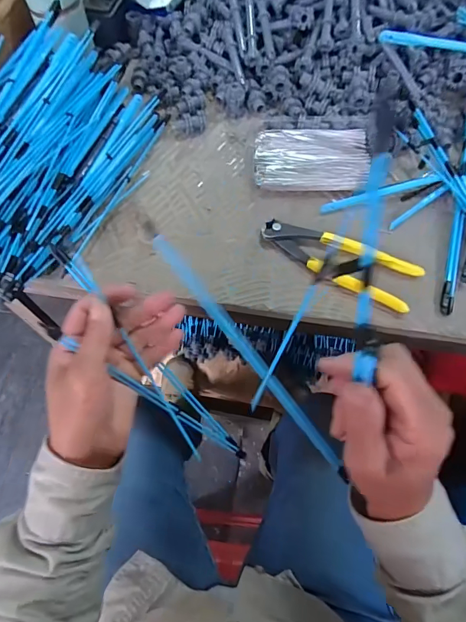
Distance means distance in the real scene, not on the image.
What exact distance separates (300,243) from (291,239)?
0.034 feet

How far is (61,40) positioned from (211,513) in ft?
3.21

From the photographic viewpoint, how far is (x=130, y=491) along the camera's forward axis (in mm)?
484

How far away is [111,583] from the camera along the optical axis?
1.447 ft

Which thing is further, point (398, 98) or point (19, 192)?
point (398, 98)

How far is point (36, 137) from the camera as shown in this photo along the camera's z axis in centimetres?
40.6

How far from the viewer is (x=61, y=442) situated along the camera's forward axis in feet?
0.84

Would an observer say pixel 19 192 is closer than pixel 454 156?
Yes

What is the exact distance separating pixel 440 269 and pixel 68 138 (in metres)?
0.42

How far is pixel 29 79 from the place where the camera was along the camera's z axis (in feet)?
1.35

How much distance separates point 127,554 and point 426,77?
0.69 meters

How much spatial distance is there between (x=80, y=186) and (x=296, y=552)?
504mm

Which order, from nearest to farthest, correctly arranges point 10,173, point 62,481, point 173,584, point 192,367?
point 62,481 < point 10,173 < point 173,584 < point 192,367

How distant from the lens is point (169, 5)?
542mm

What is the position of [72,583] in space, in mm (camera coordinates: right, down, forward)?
(-112, 189, 263)

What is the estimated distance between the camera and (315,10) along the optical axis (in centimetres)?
52.0

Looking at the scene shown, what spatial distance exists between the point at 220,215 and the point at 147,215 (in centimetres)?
8.3

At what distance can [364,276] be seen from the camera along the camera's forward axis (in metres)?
0.42

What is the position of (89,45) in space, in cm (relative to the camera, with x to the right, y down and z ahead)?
(-16.8, -30.7, 46.1)

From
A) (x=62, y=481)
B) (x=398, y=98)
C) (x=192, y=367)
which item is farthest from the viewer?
(x=192, y=367)

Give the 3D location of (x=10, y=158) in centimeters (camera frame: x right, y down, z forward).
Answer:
(-22.4, -15.3, 39.0)

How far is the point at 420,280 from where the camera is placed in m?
0.42

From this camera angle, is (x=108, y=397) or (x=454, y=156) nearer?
(x=108, y=397)
